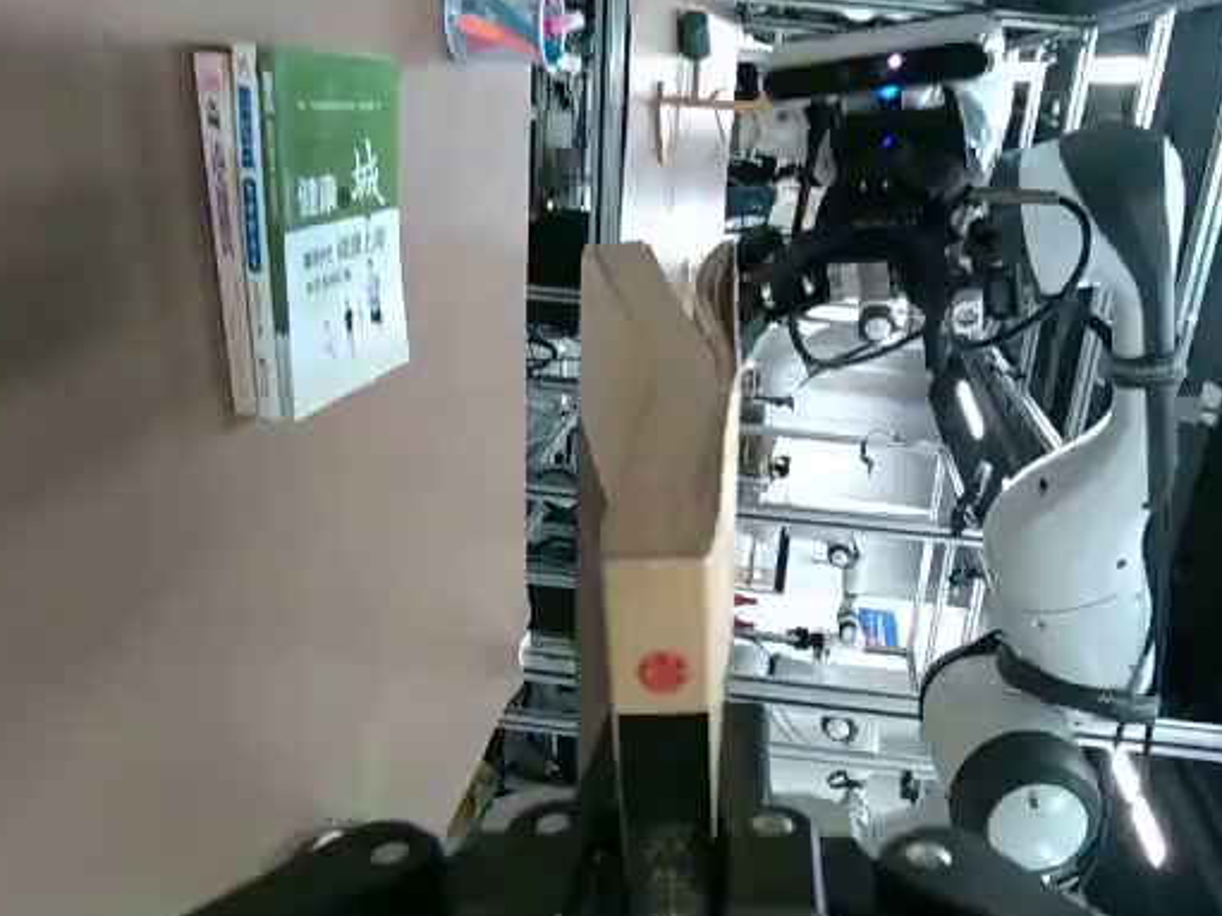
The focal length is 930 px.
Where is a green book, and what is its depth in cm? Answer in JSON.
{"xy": [328, 101], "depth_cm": 61.3}
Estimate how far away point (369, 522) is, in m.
0.852
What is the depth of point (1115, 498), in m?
0.547
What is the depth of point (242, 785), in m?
0.681
